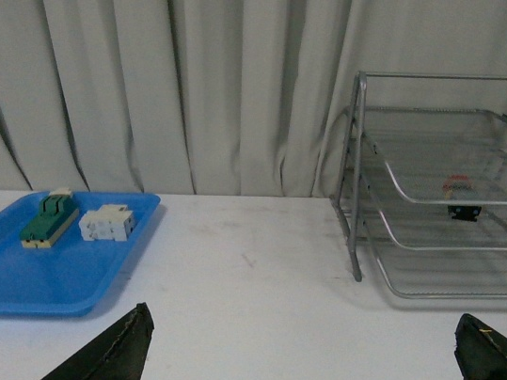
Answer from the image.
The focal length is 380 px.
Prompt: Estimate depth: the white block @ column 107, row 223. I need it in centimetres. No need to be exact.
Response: The white block @ column 107, row 223 sits about 59 cm away.

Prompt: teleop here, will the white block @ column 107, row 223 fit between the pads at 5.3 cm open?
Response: nope

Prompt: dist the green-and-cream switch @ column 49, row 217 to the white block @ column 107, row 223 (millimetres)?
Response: Straight line: 109 mm.

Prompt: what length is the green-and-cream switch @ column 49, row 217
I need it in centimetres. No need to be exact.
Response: That's around 12 cm.

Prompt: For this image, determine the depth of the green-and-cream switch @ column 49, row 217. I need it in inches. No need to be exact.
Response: About 24 in from the camera.

